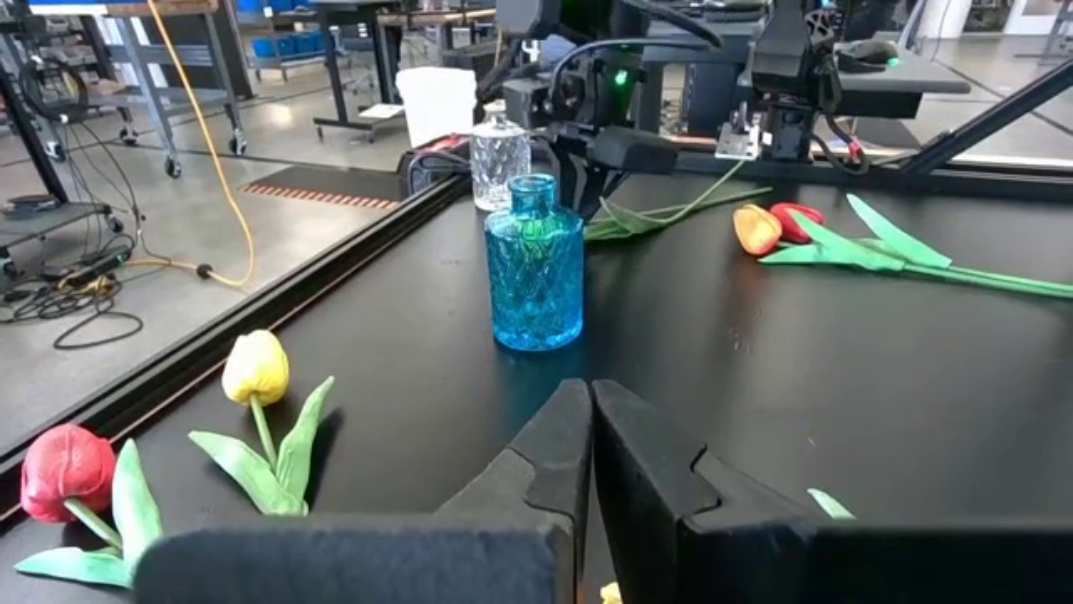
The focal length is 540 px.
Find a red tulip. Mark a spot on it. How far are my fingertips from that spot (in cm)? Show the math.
Where the fingertips would meet: at (591, 401), depth ≈ 11.0 cm
Red tulip: at (69, 467), depth ≈ 24.1 cm
Forward = object depth - fingertip depth = 24.1 - 11.0 = 13.1 cm
Right of the fingertips ≈ -22.2 cm
Down from the fingertips ≈ 5.3 cm
Straight-line distance = √(forward² + right² + down²) = √(13.1² + (-22.2)² + 5.3²) = 26.3 cm
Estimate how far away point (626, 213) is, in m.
0.512
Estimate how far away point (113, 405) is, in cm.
30.2
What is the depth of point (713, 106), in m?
1.038
